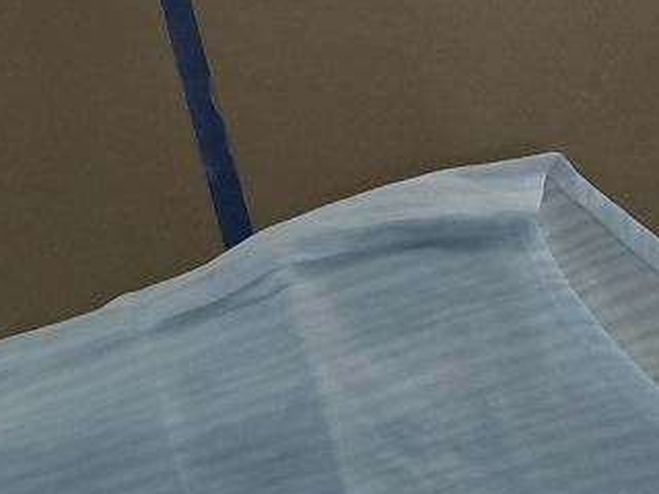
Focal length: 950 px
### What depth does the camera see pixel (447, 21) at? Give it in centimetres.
29.7 centimetres

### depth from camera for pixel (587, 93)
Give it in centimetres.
29.0 centimetres

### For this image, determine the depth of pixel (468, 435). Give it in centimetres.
27.7 centimetres

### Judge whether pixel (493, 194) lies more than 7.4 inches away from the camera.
yes

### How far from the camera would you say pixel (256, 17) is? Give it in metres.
0.303 metres

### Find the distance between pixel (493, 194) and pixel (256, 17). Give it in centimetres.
9.3 centimetres

